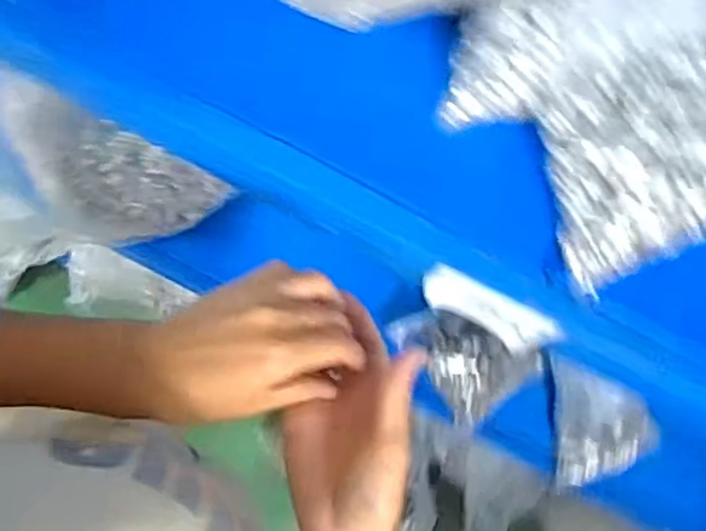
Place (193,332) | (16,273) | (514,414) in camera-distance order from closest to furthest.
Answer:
(193,332)
(514,414)
(16,273)

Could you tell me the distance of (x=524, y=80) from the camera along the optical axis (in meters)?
0.428

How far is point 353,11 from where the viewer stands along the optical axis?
1.176 ft

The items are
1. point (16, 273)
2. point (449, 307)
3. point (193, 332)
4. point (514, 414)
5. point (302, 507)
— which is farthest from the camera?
point (16, 273)

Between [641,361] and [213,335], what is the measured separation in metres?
0.846

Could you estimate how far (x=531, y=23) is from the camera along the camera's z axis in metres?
0.415

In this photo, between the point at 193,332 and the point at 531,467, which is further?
the point at 531,467

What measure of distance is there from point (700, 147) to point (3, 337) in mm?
383

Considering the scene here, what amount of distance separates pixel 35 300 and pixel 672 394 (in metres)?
1.095

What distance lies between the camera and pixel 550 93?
42.5cm

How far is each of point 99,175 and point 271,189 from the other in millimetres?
200

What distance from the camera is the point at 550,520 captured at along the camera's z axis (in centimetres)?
135.0

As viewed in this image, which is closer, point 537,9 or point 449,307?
point 537,9

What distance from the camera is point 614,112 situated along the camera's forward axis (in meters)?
0.414

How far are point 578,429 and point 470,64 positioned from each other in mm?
551

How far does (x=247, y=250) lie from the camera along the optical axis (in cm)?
83.0

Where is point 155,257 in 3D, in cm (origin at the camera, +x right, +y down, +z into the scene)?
(-23.4, -0.9, 83.0)

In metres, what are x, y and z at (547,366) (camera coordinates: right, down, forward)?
(0.226, 0.120, 0.864)

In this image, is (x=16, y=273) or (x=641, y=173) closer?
(x=641, y=173)

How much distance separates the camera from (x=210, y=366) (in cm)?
34.7

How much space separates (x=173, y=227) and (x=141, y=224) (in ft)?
0.134

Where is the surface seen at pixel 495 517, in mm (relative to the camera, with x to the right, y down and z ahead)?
(209, 372, 1063)

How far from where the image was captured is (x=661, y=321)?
1006 millimetres
